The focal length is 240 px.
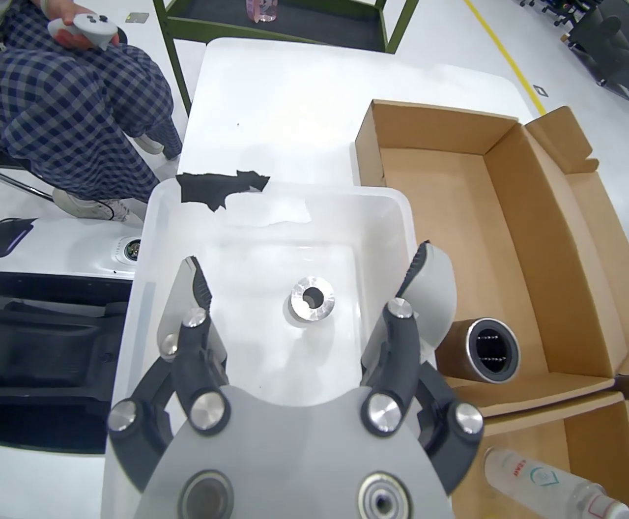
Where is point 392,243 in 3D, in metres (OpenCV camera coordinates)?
(0.072, -0.005, 0.198)

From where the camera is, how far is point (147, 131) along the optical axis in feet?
1.73

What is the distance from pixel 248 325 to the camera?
234mm

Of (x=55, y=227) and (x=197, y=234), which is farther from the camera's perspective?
(x=55, y=227)

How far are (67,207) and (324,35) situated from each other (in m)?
0.90

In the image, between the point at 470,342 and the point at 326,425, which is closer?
the point at 326,425

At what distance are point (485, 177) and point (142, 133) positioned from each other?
68.9cm

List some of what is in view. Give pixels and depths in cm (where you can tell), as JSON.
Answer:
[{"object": "silver metal ring", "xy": [313, 299]}, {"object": "clear bin", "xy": [162, 195]}, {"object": "black bearing sleeve", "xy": [492, 349], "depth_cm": 18.9}]

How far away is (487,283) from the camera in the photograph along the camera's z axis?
0.890 feet

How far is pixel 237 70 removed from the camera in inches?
13.97

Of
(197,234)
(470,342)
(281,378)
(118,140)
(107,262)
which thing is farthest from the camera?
(107,262)

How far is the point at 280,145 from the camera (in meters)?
0.32

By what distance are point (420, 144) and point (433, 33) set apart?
78.38 inches

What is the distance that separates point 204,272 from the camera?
0.810 ft

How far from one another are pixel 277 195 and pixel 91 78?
39.7 centimetres

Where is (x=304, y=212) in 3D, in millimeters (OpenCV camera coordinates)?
(-2, -33, 210)

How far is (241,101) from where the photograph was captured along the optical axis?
1.097 ft

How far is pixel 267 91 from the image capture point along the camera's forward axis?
1.135ft
